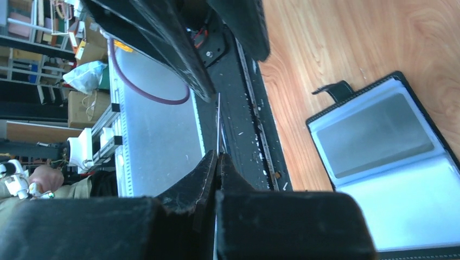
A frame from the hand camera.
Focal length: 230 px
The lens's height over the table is 26.1 centimetres.
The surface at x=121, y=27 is 21.6 centimetres above the table.
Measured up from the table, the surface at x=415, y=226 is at 1.7 centimetres.
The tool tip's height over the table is 16.1 centimetres.
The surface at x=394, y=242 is 1.8 centimetres above the table.
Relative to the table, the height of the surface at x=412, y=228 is 1.7 centimetres.
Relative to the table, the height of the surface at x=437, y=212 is 1.6 centimetres.
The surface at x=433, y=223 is 1.6 centimetres above the table.
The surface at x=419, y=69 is 0.0 centimetres above the table.
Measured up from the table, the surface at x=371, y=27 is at 0.0 centimetres.
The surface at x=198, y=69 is 19.3 centimetres above the table.
